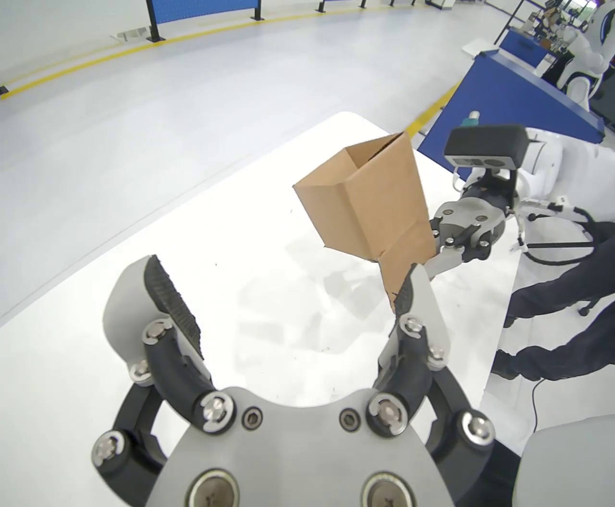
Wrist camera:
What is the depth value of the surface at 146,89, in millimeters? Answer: It's about 1680 mm away.
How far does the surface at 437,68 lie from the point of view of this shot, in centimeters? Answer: Depth: 299.5 cm.
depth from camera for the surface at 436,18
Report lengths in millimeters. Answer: 4314 mm or so.
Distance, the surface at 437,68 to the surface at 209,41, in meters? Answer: Around 2.977 m, point to point.
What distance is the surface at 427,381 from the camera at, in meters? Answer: Its depth is about 0.072 m.
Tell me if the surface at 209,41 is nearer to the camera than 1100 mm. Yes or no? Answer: No.
